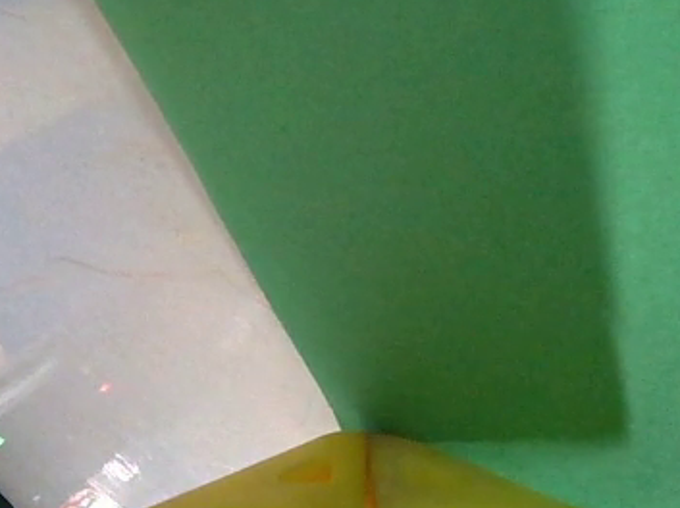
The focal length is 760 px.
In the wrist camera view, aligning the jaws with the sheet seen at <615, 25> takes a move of 1 inch to the right and 2 inches up.
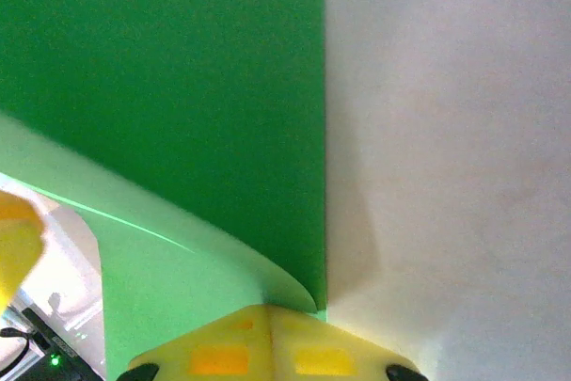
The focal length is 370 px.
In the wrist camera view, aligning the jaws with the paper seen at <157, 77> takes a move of 1 inch to the left and 2 inches up.
